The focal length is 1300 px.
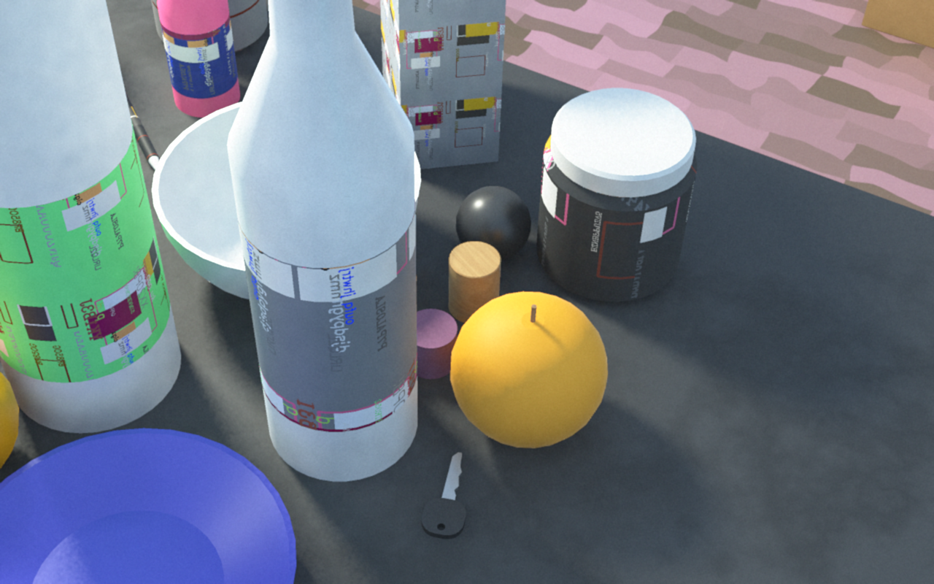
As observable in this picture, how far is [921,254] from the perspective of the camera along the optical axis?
0.760 metres

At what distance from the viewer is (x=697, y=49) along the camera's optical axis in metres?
2.325

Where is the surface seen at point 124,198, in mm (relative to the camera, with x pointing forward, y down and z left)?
(580, -41, 152)

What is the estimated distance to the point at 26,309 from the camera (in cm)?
59.3

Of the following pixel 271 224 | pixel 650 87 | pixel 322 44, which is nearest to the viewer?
pixel 322 44

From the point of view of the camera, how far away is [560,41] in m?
2.331

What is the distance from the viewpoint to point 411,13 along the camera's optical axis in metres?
0.718

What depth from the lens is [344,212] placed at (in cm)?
51.3

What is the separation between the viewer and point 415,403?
647 millimetres

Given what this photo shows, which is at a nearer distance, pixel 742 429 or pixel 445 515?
pixel 445 515

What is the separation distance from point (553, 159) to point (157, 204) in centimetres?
21.1

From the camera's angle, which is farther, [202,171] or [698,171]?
[698,171]

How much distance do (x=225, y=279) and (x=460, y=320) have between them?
0.428 ft

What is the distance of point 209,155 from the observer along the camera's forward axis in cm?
74.9

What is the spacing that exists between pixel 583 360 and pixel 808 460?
0.438 feet

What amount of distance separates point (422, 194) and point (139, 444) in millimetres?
244

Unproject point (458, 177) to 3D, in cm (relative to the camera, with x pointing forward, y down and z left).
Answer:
(79.8, -7.0, 0.5)
